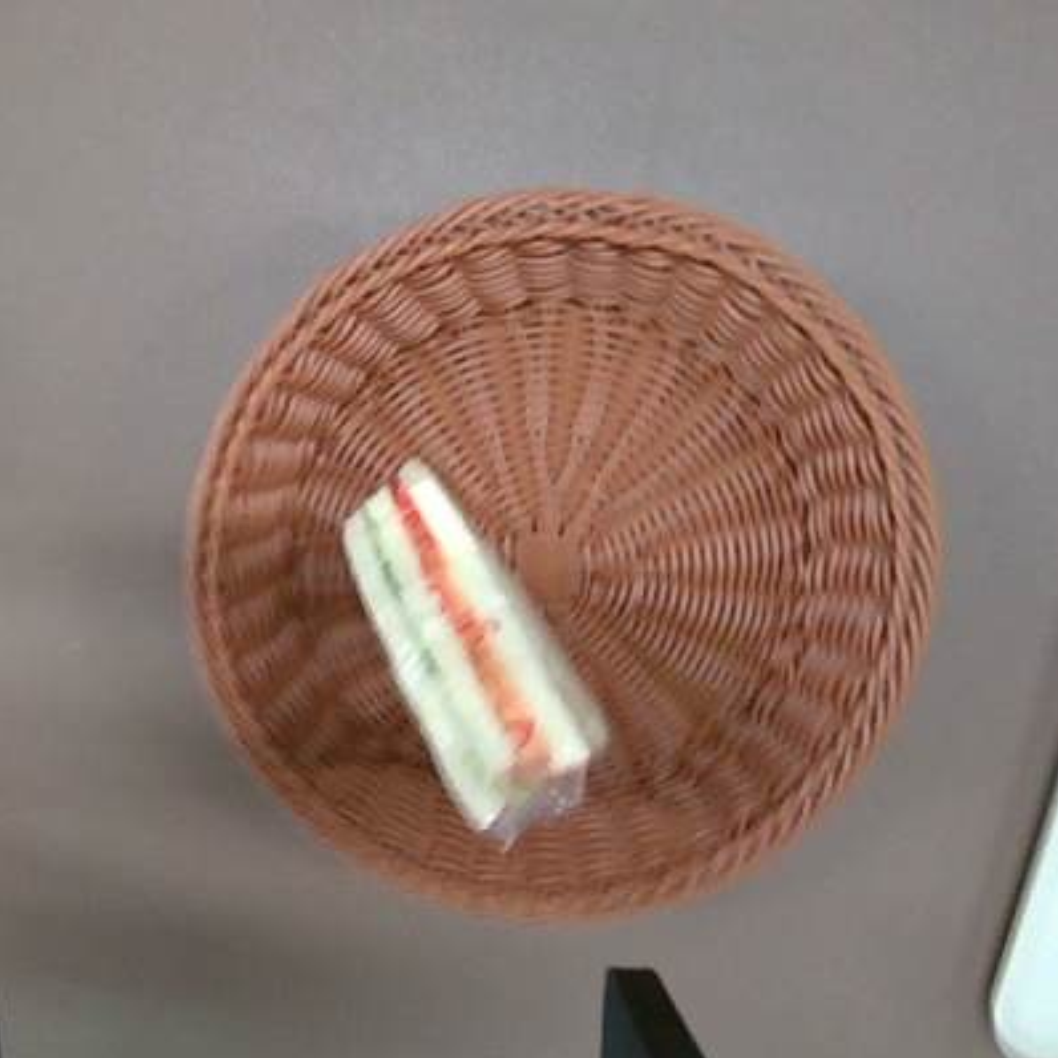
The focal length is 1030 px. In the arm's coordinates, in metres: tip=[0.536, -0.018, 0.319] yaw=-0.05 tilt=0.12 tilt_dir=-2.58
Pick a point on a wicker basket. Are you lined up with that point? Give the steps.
Wicker basket: pixel (774, 429)
Going straight down, the gripper lands at: (407, 649)
Offset right in the image ≈ 0.147 m
Offset up in the image ≈ 0.077 m
Image right, in the arm's axes = (cos(yaw), sin(yaw)) = (cos(-0.05), sin(-0.05)) = (0.999, -0.050)
Image up, in the arm's axes = (-sin(yaw), cos(yaw)) = (0.050, 0.999)
Move = offset right · image right + offset up · image up = 0.147 · (0.999, -0.050) + 0.077 · (0.050, 0.999) = (0.151, 0.070) m
Goal = tip + move = (0.536, -0.018) + (0.151, 0.070) = (0.687, 0.052) m
Length of the move = √(0.151² + 0.070²) = 0.166 m
Lined up (within 0.02 m)? 0.166 ≥ 0.02, so no
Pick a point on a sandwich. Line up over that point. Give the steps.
Sandwich: pixel (471, 652)
Going straight down, the gripper lands at: (407, 649)
Offset right in the image ≈ 0.024 m
Offset up in the image ≈ 0.001 m
Image right, in the arm's axes = (cos(yaw), sin(yaw)) = (cos(-0.05), sin(-0.05)) = (0.999, -0.050)
Image up, in the arm's axes = (-sin(yaw), cos(yaw)) = (0.050, 0.999)
Move = offset right · image right + offset up · image up = 0.024 · (0.999, -0.050) + 0.001 · (0.050, 0.999) = (0.024, 0.000) m
Goal = tip + move = (0.536, -0.018) + (0.024, 0.000) = (0.560, -0.018) m
Length of the move = √(0.024² + 0.000²) = 0.024 m
Lined up before the move (within 0.02 m)? 0.024 ≥ 0.02, so no
